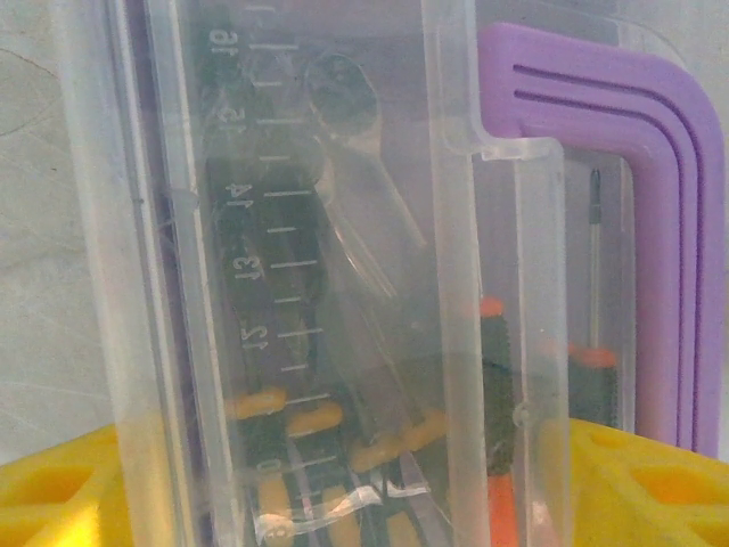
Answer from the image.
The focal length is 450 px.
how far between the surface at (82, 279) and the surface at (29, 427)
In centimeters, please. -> The distance is about 5.9 cm.
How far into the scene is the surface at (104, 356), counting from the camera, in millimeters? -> Around 168 mm.
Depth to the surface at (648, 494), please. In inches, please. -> 2.5 in or so.
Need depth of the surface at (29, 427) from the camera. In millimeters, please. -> It's 164 mm away.
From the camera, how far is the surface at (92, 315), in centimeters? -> Roughly 16.5 cm.
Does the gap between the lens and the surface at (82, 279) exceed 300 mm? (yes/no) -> No
